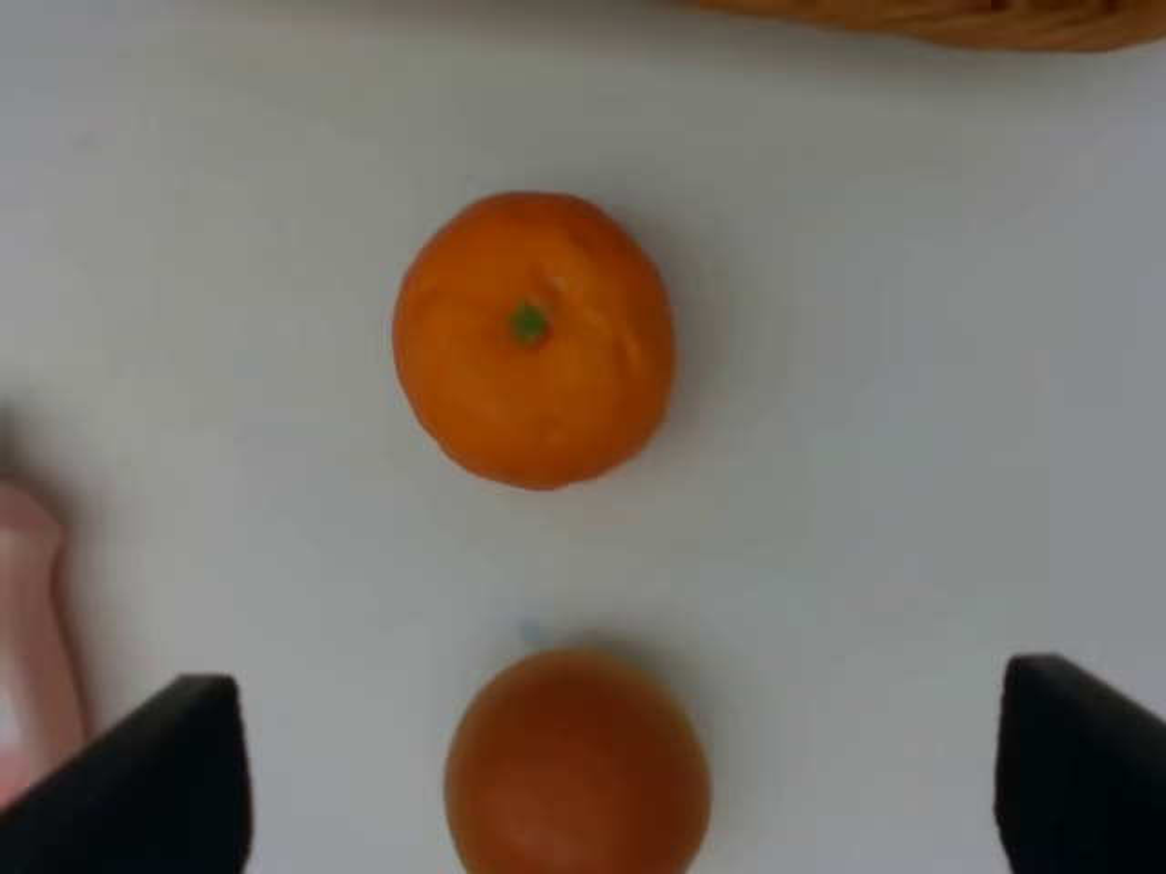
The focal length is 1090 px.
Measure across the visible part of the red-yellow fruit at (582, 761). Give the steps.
True size ≈ 6.8 cm
Endpoints: (447, 761), (705, 761)
Size in the image = 705 - 447 = 258 px
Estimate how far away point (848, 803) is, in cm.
30.5
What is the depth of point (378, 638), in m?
0.317
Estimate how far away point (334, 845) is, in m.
0.314
